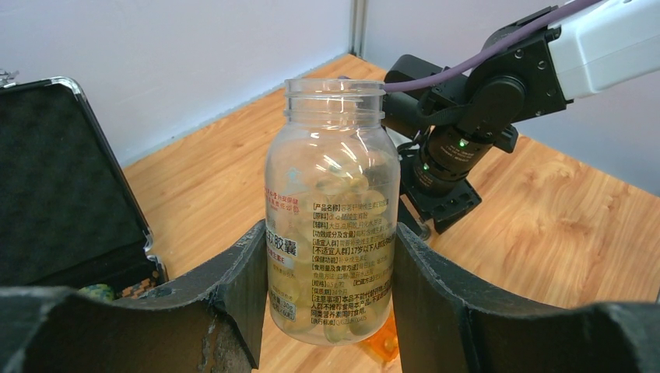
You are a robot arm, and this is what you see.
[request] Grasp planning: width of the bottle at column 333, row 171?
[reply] roughly 4.5 centimetres
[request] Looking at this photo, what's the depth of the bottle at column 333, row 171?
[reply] roughly 10.5 centimetres
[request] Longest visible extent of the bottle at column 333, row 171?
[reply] roughly 8.9 centimetres
